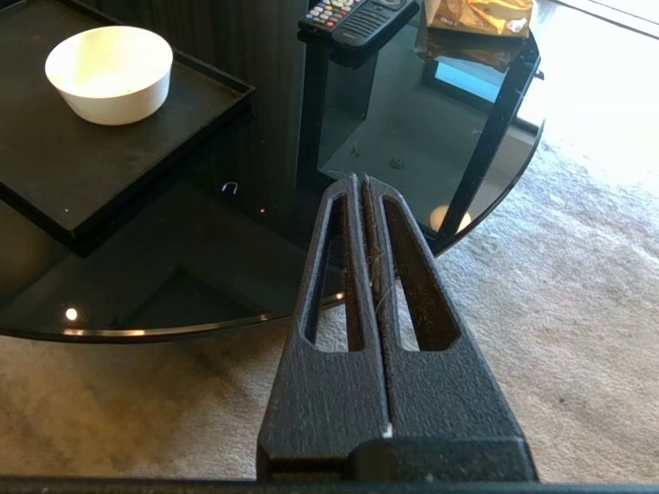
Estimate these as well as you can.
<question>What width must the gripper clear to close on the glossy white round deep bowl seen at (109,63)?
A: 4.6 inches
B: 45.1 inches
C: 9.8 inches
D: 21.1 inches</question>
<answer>A</answer>
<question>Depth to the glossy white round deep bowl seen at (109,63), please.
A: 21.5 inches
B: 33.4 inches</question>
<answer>A</answer>
